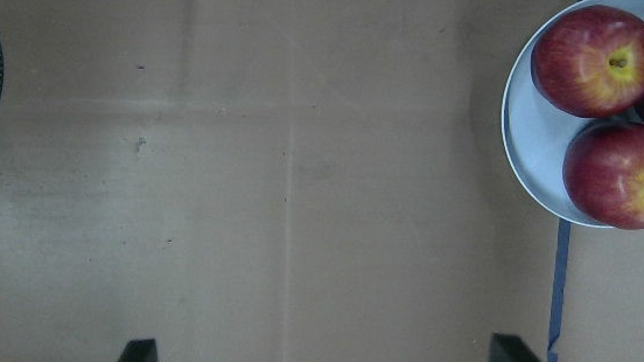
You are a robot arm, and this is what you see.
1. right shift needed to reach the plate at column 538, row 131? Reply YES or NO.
YES
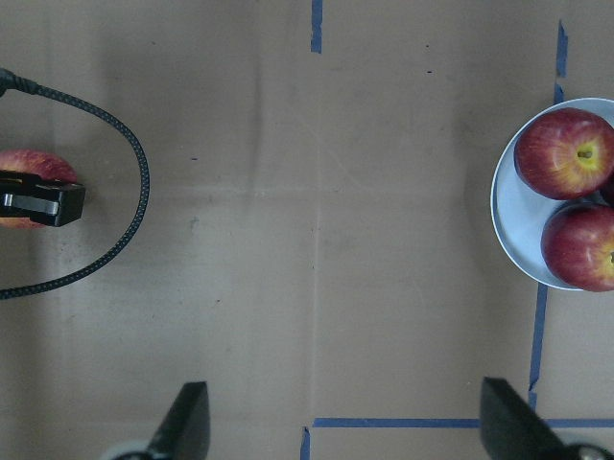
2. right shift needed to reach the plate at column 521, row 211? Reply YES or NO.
YES
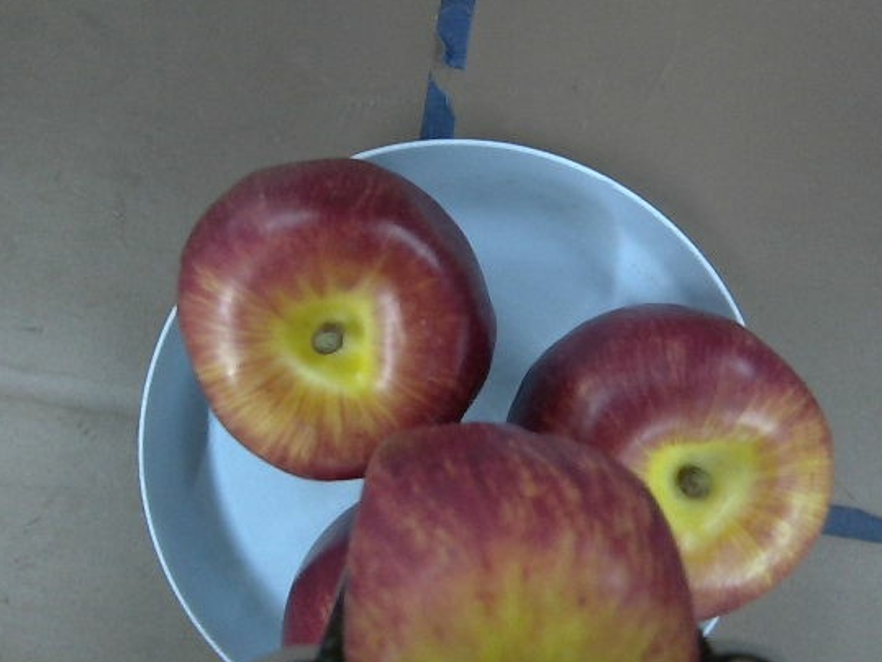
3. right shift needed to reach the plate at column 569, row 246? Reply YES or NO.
YES
